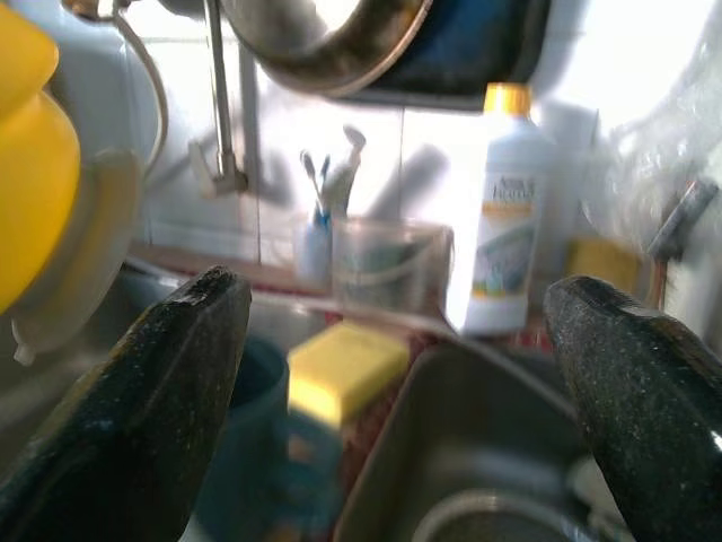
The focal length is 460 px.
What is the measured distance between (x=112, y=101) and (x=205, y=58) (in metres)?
0.175

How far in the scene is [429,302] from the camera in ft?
1.585

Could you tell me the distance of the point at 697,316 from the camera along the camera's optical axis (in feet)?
1.308

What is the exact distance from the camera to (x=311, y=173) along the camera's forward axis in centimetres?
46.3

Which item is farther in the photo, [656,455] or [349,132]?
[349,132]

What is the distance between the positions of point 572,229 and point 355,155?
239 millimetres

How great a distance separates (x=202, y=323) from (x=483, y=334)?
16.15 inches

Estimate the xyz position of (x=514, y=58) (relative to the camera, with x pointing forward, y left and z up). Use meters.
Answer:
(0.413, -0.140, 0.191)

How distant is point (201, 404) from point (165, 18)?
2.116 feet

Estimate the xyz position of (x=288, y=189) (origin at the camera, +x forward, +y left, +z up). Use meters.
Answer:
(0.584, 0.095, 0.101)

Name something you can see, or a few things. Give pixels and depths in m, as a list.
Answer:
- yellow sponge (344, 366): 0.348 m
- dark blue cup (253, 428): 0.188 m

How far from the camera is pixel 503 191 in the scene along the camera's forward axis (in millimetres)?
398

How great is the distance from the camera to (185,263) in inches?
24.41

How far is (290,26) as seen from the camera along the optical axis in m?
0.441

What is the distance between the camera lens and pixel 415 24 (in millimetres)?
407

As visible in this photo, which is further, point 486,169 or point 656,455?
point 486,169

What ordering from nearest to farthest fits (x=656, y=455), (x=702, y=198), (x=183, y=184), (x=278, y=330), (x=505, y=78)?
(x=656, y=455)
(x=702, y=198)
(x=505, y=78)
(x=278, y=330)
(x=183, y=184)

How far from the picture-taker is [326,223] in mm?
503
